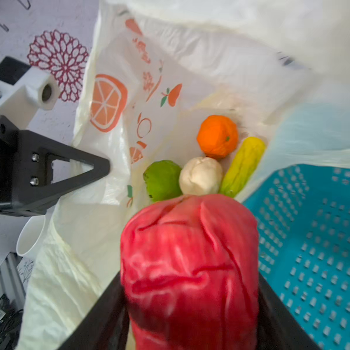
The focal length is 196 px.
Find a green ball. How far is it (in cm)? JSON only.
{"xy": [161, 180], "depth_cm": 32.1}
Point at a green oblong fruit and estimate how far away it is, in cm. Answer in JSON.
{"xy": [242, 166], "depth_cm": 27.8}
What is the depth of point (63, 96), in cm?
56.7
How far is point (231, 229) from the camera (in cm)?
7.6
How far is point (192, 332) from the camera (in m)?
0.066
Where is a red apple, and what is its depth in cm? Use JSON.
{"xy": [191, 257], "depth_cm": 7.0}
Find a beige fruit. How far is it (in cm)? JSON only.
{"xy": [199, 175], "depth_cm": 27.9}
